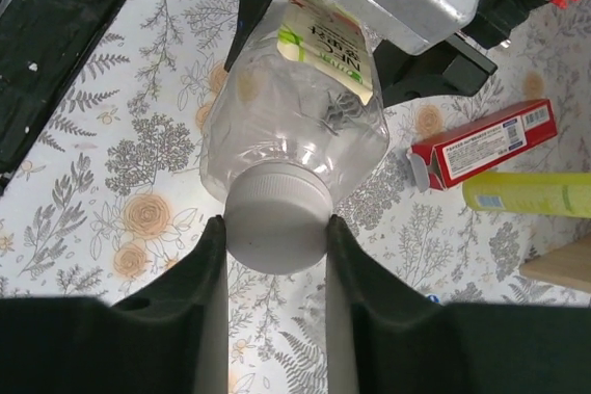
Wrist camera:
Measured at the fingertips, my distance to the wide white cap is 12 mm.
Laterally, the yellow squeeze bottle seen at 562,194 lies away from the gripper tips by 260 mm to the right.
In the left-right direction, the labelled bottle seen at 294,130 is displaced from the claw by 4 mm to the right.
